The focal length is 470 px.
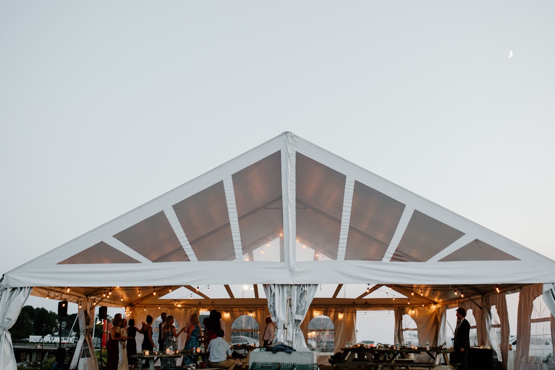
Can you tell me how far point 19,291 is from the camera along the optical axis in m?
7.08

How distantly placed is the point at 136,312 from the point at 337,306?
232 inches

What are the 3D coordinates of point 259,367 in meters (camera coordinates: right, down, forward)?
(-0.24, 2.58, 6.63)

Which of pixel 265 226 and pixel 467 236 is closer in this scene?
pixel 467 236

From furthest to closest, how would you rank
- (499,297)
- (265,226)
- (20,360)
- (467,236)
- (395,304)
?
(20,360) > (395,304) > (499,297) > (265,226) > (467,236)

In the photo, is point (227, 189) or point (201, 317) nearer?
point (227, 189)

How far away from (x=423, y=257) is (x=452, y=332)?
6641 millimetres

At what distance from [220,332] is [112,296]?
3.86 meters

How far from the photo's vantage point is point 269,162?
7696mm

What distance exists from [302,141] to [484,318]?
274 inches

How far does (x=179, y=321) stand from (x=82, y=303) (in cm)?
417

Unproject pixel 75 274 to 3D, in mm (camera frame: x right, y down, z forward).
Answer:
(-2968, 1319, 7066)

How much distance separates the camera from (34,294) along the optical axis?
8.37m

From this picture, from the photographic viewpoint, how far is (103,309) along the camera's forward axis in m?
12.0

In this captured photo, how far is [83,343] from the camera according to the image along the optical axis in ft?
34.8

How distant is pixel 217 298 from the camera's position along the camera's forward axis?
13811 mm

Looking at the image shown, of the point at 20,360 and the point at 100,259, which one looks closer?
the point at 100,259

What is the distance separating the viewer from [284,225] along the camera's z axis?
723 centimetres

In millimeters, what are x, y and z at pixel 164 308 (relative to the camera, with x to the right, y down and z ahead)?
(-3356, 3663, 14088)

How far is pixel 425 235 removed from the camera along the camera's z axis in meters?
7.64

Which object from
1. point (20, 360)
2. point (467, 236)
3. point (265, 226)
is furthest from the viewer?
point (20, 360)

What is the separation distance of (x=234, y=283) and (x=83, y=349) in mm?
5510

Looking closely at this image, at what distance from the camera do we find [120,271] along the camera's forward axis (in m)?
7.16
